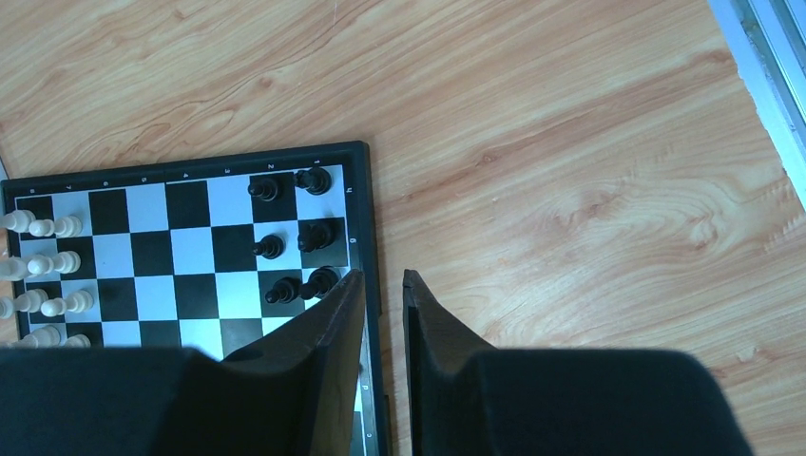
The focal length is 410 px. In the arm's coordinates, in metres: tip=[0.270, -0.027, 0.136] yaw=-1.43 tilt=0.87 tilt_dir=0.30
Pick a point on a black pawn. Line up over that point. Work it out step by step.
Black pawn: at (312, 180)
Where the gripper would land: (423, 254)
Gap right in the image ≈ -0.062 m
Gap up in the image ≈ 0.045 m
Image right, in the arm's axes = (cos(yaw), sin(yaw)) = (cos(-1.43), sin(-1.43)) = (0.140, -0.990)
Image up, in the arm's axes = (-sin(yaw), cos(yaw)) = (0.990, 0.140)
Move = gap right × image right + gap up × image up = -0.062 × (0.140, -0.990) + 0.045 × (0.990, 0.140) = (0.036, 0.068) m
Target = tip + move = (0.270, -0.027) + (0.036, 0.068) = (0.306, 0.041) m
Distance to move = √(0.036² + 0.068²) = 0.077 m
Lined up already (within 0.02 m)? 0.077 ≥ 0.02, so no
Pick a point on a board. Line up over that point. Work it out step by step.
Board: at (172, 275)
Where the gripper would land: (423, 254)
Gap right in the image ≈ -0.174 m
Gap up in the image ≈ -0.017 m
Image right, in the arm's axes = (cos(yaw), sin(yaw)) = (cos(-1.43), sin(-1.43)) = (0.140, -0.990)
Image up, in the arm's axes = (-sin(yaw), cos(yaw)) = (0.990, 0.140)
Move = gap right × image right + gap up × image up = -0.174 × (0.140, -0.990) + (-0.017) × (0.990, 0.140) = (-0.041, 0.170) m
Target = tip + move = (0.270, -0.027) + (-0.041, 0.170) = (0.229, 0.143) m
Distance to move = √((-0.041)² + 0.170²) = 0.175 m
Lined up already (within 0.02 m)? 0.175 ≥ 0.02, so no
